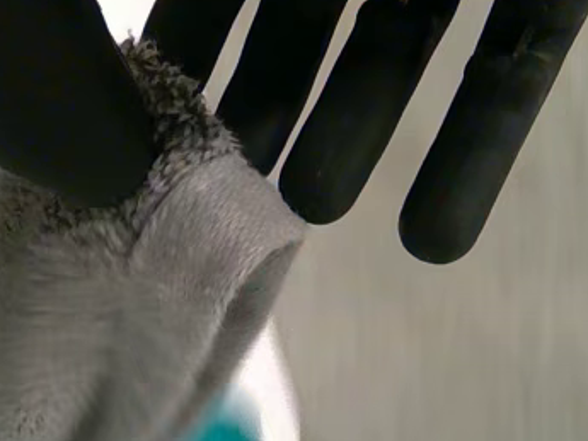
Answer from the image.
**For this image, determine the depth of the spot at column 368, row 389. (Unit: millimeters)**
638 millimeters

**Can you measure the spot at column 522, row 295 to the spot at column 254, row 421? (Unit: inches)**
10.0 inches

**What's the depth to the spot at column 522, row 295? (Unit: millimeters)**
595 millimeters

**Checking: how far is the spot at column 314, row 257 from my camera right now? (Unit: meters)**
0.636 meters

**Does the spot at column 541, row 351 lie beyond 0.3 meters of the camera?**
yes

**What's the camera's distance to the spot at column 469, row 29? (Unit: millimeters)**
579 millimeters

